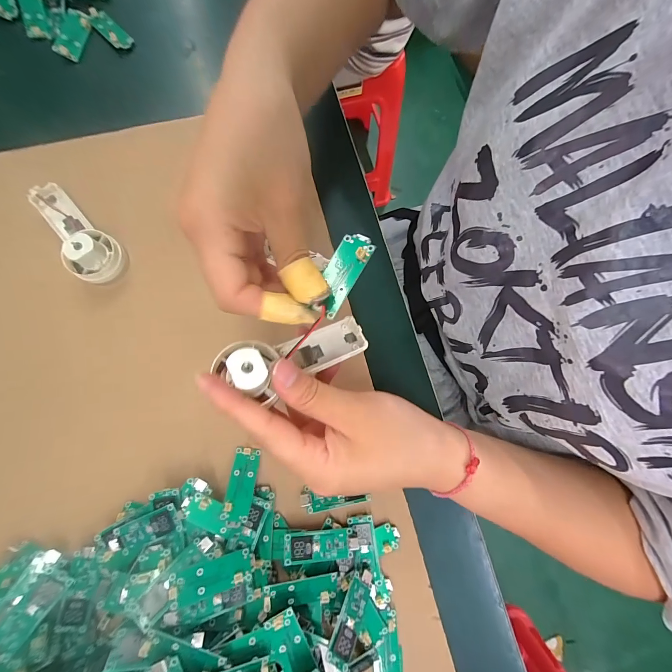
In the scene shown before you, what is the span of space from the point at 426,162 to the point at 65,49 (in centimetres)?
110.6

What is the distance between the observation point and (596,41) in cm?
14.3

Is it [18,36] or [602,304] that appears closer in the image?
[602,304]

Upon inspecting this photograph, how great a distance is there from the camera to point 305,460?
0.505 ft

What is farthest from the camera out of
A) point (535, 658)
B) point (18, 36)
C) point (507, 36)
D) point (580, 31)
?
point (535, 658)

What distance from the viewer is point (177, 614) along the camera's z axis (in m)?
0.19

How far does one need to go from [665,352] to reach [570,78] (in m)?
0.14

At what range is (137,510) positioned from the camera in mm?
223

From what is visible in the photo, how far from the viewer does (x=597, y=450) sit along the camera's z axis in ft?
0.57

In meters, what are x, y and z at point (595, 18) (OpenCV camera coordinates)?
(0.115, -0.140, 0.140)

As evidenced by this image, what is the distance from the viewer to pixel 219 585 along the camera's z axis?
202 mm

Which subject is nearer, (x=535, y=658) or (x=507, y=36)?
(x=507, y=36)

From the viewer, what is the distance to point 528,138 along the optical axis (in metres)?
0.16

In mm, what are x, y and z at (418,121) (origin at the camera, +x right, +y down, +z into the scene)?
(290, -752, 1107)

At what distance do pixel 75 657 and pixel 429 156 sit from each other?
4.550ft

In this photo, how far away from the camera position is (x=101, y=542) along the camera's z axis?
0.706ft

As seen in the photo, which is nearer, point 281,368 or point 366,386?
point 281,368

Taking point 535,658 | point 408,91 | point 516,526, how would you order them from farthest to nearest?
1. point 408,91
2. point 535,658
3. point 516,526

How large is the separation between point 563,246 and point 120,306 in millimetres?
312

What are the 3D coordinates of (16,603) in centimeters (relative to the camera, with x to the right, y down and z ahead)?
(-20.5, 17.1, 20.2)

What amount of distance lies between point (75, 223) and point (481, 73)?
1.064 feet

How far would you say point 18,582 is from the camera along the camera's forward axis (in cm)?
20.8

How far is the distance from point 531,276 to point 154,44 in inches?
15.88
